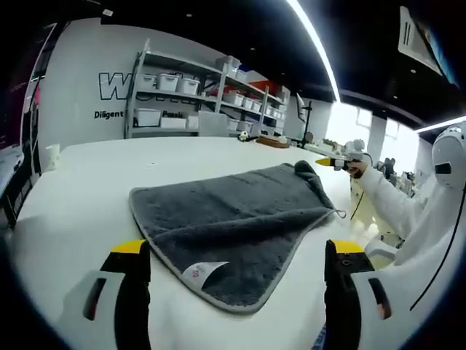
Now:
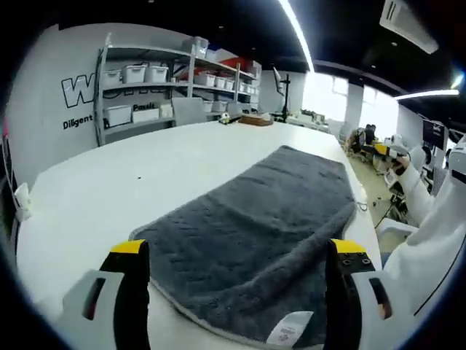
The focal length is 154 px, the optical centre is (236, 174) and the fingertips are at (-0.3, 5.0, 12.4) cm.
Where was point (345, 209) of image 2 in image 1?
[312, 209]
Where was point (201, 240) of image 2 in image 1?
[179, 203]
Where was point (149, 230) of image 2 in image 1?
[145, 190]
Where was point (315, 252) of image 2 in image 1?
[260, 227]
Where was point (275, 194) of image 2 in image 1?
[254, 191]
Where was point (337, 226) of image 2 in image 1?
[293, 217]
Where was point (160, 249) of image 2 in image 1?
[147, 201]
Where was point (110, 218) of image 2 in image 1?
[120, 181]
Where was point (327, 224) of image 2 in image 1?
[281, 213]
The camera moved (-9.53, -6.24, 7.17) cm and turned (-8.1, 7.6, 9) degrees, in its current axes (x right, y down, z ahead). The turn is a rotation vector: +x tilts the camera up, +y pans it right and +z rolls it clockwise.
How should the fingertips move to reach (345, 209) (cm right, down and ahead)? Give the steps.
Same point in image 1: (312, 209)
Lens distortion: too large to triangulate
Depth: about 25.6 cm
Right of the camera: about 22.7 cm
Down from the camera: about 7.3 cm
From the fingertips = (right, down, depth) - fingertips = (22.7, 7.3, 25.6) - (-0.3, 5.0, 12.4) = (23.0, 2.3, 13.2) cm
Between the fingers? no
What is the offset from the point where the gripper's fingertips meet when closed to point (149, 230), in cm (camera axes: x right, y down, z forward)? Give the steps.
Same point in image 1: (145, 190)
Lens distortion: too large to triangulate
Depth: about 20.9 cm
Right of the camera: about -14.0 cm
Down from the camera: about 9.0 cm
From the fingertips = (right, down, depth) - fingertips = (-14.0, 9.0, 20.9) - (-0.3, 5.0, 12.4) = (-13.7, 4.0, 8.5) cm
Between the fingers? no
